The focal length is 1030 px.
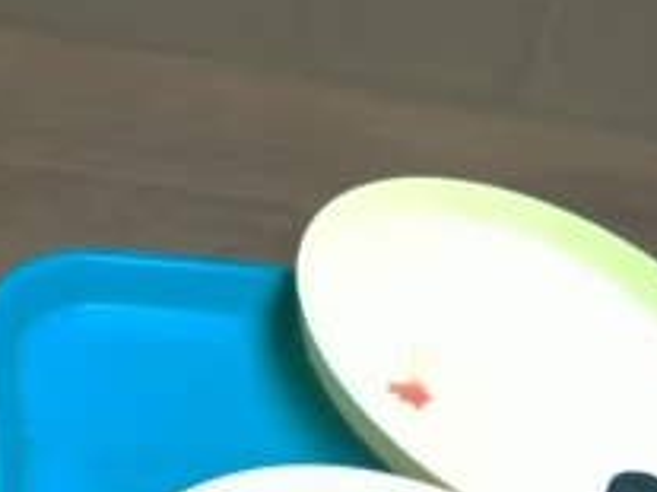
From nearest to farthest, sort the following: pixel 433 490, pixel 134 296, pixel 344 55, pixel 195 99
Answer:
1. pixel 433 490
2. pixel 134 296
3. pixel 195 99
4. pixel 344 55

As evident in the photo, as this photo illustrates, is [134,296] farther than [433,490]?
Yes

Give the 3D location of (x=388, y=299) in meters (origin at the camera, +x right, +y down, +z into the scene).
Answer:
(0.021, 0.021, 0.424)

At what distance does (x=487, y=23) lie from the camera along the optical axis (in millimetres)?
656

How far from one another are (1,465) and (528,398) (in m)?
0.204

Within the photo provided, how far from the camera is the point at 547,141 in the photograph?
0.661 metres

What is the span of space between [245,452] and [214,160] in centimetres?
19.9

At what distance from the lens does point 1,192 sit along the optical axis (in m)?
0.435

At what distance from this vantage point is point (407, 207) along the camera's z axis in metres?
0.450

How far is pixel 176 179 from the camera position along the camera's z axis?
1.604 ft

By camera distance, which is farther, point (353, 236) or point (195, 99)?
point (195, 99)

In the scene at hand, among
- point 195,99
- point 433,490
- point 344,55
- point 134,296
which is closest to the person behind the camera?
point 433,490

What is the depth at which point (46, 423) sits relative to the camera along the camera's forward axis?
0.331 m

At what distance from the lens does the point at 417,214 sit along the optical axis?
0.453m

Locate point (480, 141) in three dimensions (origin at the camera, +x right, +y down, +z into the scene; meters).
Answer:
(0.084, -0.062, 0.628)

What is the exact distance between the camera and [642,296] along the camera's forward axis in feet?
1.526

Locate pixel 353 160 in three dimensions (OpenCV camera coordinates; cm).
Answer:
(1.1, -4.6, 56.1)

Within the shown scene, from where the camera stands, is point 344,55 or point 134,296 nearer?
point 134,296

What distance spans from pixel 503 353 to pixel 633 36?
322mm

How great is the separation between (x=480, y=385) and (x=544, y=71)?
321mm

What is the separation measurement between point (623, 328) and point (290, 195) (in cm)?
15.6

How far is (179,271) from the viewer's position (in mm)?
400

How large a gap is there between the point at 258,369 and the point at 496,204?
0.141 meters
